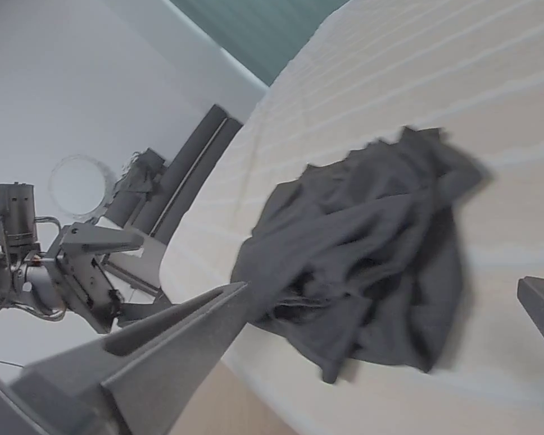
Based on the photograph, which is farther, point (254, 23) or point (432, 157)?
point (254, 23)

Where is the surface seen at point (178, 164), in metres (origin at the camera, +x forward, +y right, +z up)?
(2.383, -0.751, 0.389)

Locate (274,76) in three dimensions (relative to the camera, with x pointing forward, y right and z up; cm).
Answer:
(249.6, -3.2, 125.8)

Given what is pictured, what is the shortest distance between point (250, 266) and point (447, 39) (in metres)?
0.40

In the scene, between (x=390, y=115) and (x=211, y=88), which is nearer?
(x=390, y=115)

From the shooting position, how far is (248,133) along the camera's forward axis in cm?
99.1

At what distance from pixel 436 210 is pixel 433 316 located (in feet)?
0.26

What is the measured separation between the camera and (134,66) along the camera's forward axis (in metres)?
2.29

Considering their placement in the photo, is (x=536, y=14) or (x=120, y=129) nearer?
(x=536, y=14)

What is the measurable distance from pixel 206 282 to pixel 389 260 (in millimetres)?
422

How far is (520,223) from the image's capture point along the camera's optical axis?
0.14m

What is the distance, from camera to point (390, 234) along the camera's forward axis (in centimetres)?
20.3

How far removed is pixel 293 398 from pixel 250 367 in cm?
8.5

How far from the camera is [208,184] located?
1043 mm

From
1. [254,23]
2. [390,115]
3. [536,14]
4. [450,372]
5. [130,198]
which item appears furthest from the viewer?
[130,198]

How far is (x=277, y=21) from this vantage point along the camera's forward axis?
1.91m

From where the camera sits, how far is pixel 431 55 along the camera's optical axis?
12.25 inches

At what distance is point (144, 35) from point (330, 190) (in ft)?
8.60

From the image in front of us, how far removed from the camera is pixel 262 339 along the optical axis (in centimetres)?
32.8

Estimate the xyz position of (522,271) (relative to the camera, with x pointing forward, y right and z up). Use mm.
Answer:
(130, 138, -41)

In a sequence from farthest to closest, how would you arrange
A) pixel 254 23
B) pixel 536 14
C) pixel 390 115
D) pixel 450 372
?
pixel 254 23
pixel 390 115
pixel 536 14
pixel 450 372

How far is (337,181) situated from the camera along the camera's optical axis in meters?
0.30

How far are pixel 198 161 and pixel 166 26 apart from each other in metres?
1.20
